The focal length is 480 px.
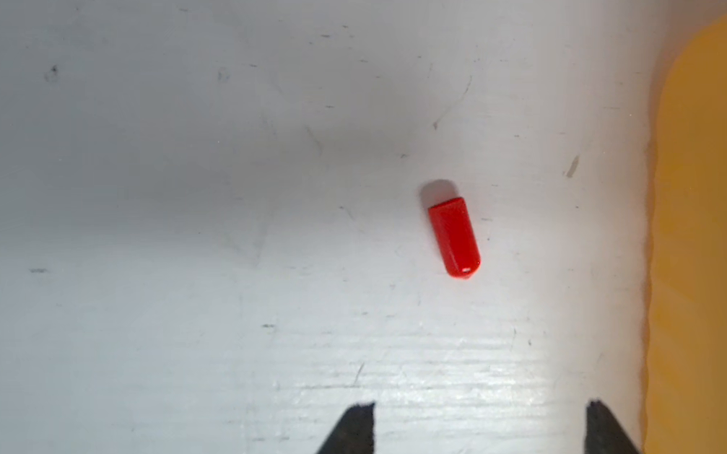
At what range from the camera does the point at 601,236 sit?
0.532ft

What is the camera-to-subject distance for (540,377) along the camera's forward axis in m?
0.172

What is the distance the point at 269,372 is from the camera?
0.562ft

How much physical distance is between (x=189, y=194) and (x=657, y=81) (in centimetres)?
15.8

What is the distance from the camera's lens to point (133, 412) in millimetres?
173

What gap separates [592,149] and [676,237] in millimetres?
39

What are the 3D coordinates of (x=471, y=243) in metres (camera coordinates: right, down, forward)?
(0.035, 0.005, 0.156)

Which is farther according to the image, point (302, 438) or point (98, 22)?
point (302, 438)

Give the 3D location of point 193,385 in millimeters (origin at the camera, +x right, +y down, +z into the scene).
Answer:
(-48, 43, 172)

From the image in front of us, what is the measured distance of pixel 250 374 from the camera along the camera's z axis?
17.1 centimetres

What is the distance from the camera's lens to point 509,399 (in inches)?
6.84

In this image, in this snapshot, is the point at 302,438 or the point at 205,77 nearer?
the point at 205,77

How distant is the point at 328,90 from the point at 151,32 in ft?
0.167

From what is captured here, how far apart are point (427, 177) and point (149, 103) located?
8.4cm

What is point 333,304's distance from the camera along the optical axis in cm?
16.7

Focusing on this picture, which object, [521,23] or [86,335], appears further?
[86,335]

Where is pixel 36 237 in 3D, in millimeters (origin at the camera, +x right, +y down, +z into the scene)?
(-88, 1, 163)

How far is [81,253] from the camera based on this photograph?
0.164m

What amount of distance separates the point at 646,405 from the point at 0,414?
0.202 m

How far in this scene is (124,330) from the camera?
169mm
